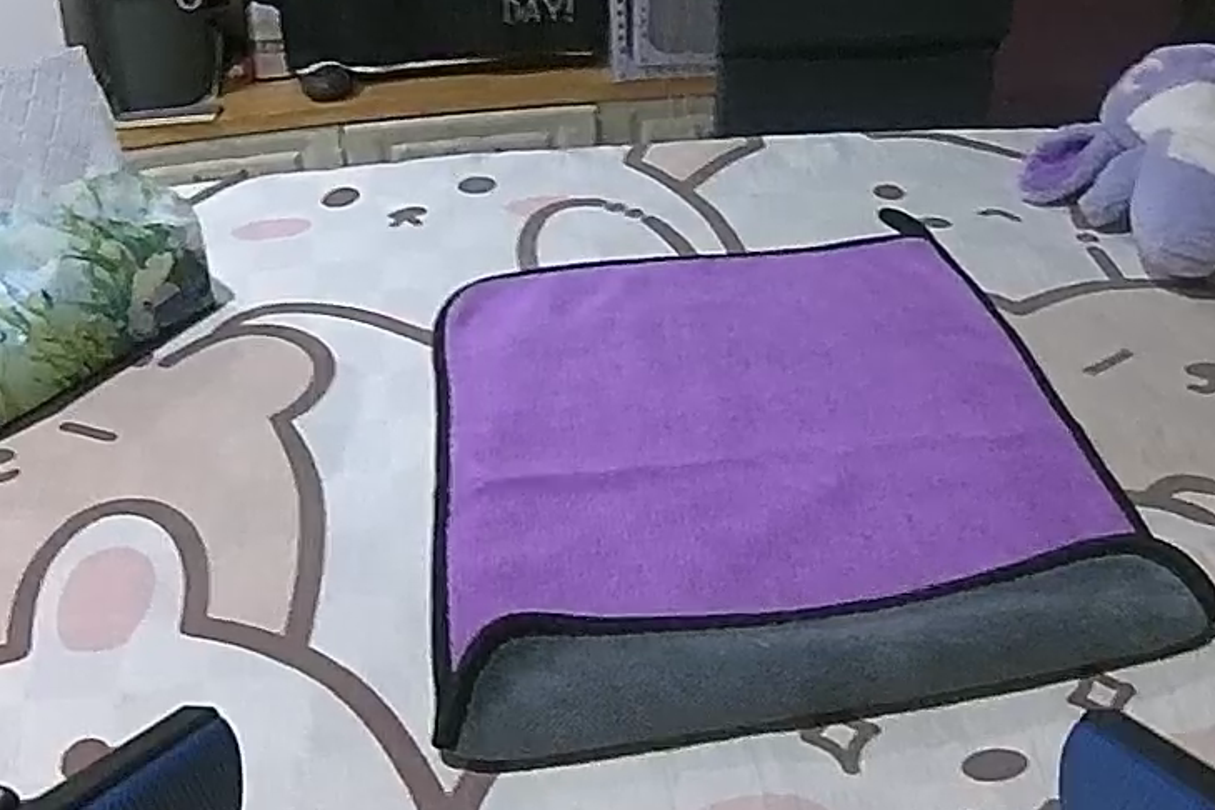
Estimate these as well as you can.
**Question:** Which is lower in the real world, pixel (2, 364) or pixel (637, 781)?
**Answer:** Pixel (637, 781).

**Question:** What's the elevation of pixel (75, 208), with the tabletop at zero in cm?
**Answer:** ~8.5 cm.

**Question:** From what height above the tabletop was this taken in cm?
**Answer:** ~33.8 cm.

